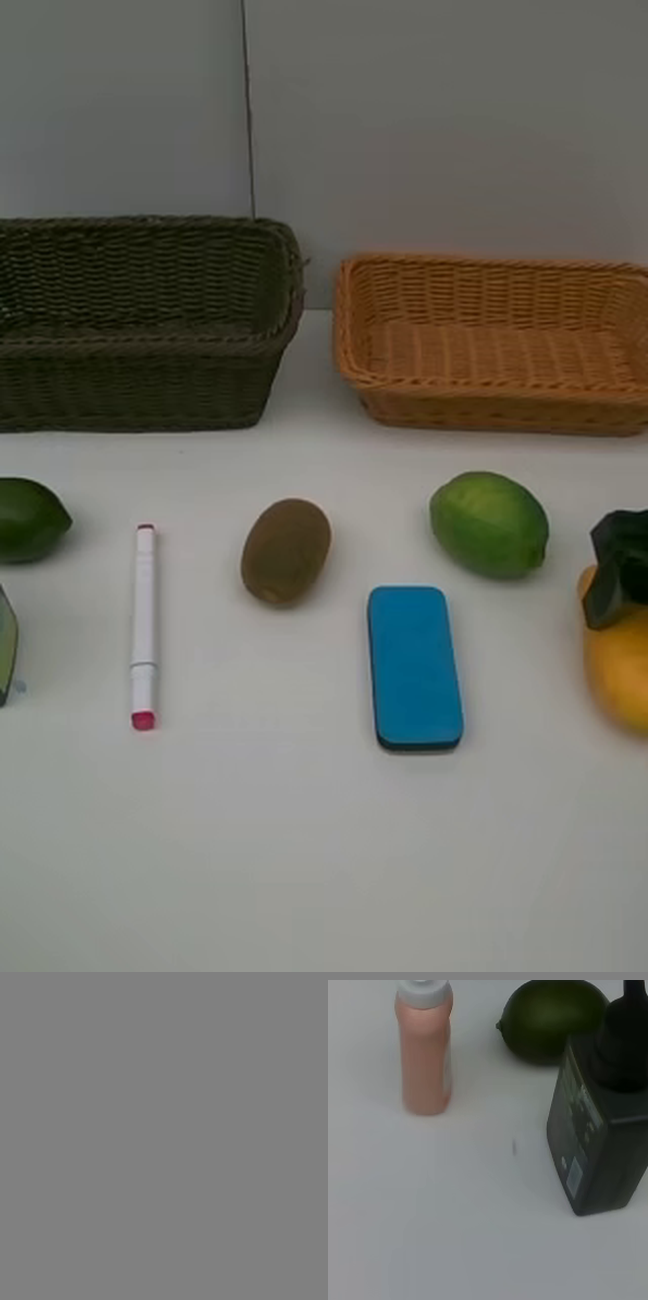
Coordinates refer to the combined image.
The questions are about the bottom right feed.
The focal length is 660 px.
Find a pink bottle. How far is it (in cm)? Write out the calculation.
Position in the image: (425, 1051)
Endpoints: (400, 1037), (449, 1037)
Span in pixels = 449 - 400 = 49 px
True span ~ 2.8 cm
Distance from the camera = focal length * true span / span in pixels = 660 * 2.8 / 49 = 37.7 cm
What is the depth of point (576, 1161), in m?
0.367
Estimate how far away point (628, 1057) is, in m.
0.298
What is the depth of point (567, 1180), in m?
0.395
